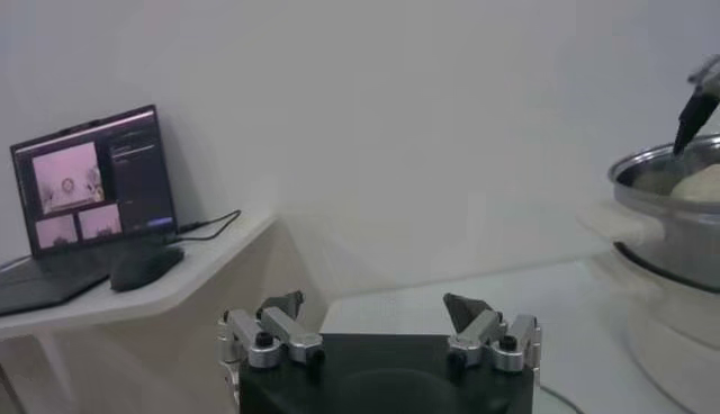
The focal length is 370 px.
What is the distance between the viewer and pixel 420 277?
2.380ft

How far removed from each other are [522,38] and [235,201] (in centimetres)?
59.4

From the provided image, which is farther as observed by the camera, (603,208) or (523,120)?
(523,120)

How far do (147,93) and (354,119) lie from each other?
0.404m

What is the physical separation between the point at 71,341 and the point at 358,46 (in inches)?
37.53

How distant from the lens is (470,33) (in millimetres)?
606

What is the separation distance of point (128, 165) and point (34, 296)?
0.286 meters

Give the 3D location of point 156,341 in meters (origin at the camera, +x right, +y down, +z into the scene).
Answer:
(-0.478, 0.309, 0.856)

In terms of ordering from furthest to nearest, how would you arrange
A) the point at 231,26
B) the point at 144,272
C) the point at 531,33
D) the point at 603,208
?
the point at 231,26 → the point at 531,33 → the point at 144,272 → the point at 603,208

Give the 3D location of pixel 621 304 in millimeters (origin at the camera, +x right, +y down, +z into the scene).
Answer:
(370, 136, 521)

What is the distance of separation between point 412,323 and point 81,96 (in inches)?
30.14

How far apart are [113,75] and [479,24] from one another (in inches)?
26.79

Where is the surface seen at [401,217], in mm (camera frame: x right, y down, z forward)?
(74, 17, 700)

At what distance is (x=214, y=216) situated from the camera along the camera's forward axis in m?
0.752

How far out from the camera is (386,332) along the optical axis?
608 millimetres

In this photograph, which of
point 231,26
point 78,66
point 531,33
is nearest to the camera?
point 531,33

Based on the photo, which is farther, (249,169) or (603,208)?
(249,169)

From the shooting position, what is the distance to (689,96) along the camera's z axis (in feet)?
1.935

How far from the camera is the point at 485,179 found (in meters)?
0.663

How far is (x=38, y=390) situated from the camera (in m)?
0.809

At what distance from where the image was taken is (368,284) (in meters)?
0.745

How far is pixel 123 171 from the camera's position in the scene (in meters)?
0.708

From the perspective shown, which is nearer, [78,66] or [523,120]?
[523,120]
